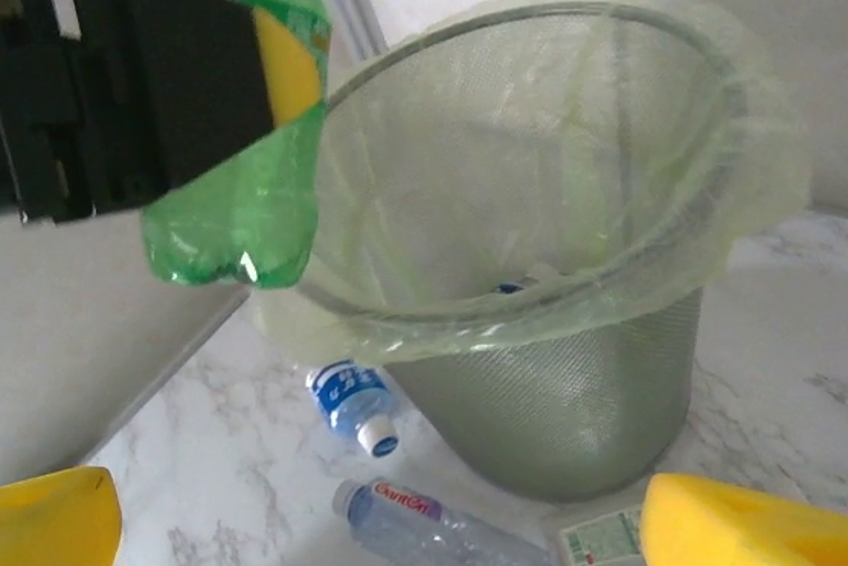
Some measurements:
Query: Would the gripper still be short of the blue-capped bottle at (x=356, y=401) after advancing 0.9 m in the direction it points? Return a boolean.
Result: False
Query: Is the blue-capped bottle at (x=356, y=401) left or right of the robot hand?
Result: Left.
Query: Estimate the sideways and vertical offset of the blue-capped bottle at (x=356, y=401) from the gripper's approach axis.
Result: Left: 0.024 m; down: 0.252 m.
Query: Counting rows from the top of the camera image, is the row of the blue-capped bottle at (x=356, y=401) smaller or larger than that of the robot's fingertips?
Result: Smaller.
